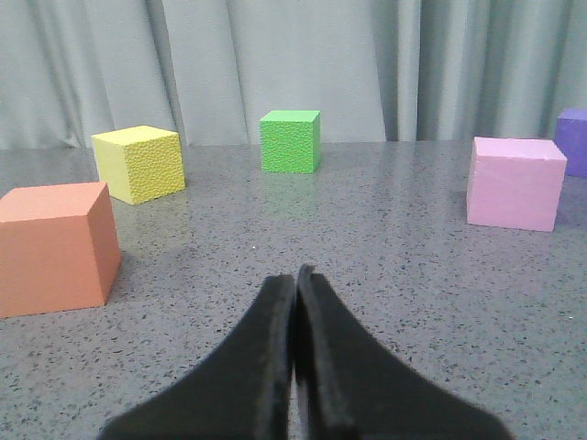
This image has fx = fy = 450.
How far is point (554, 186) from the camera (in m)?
0.34
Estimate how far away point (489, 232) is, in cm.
36.1
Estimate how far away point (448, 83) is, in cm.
63.1
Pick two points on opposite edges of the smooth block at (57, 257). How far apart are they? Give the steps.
Real size ≈ 8.2 cm
Edges: (52, 185), (62, 309)
Size in pixels = √((62 − 52)² + (309 − 185)²) = 124 px
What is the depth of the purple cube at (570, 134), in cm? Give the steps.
Real size ≈ 7.6 cm
Edges: (570, 108), (570, 175)
Size in pixels = 175 − 108 = 67 px
Depth = focal length × real size ÷ size in pixels = 450 × 7.6 ÷ 67 = 51.0 cm
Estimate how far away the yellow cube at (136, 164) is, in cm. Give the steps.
Real size ≈ 8.4 cm
Edges: (98, 172), (181, 156)
Size in pixels = √((181 − 98)² + (172 − 156)²) = 85 px
Depth = focal length × real size ÷ size in pixels = 450 × 8.4 ÷ 85 = 44.5 cm
